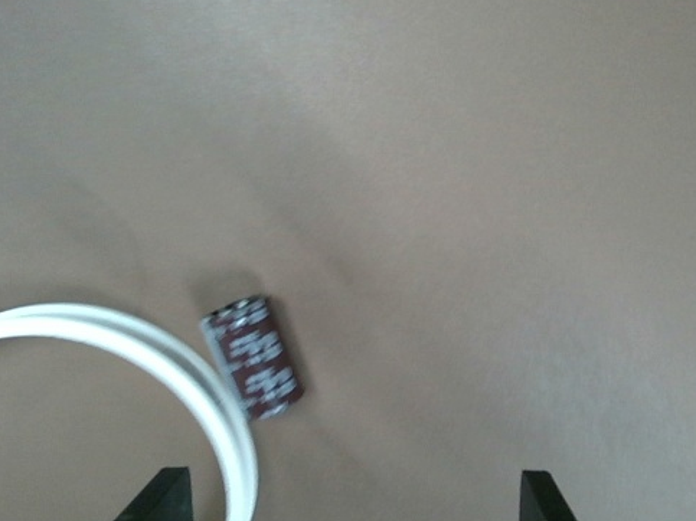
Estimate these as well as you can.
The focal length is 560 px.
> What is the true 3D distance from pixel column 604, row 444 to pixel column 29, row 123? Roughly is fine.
Approximately 29 cm.
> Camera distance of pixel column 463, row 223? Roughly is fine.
It's about 24 cm away.
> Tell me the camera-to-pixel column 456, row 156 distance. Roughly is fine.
That's 24 cm.
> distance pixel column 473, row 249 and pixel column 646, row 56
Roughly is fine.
roughly 11 cm
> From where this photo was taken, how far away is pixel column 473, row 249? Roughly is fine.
Pixel column 473, row 249 sits about 24 cm away.
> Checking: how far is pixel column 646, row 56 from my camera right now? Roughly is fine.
Its depth is about 23 cm.
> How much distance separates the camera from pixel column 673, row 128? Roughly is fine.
Pixel column 673, row 128 sits about 23 cm away.
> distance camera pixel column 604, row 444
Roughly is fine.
Around 26 cm.
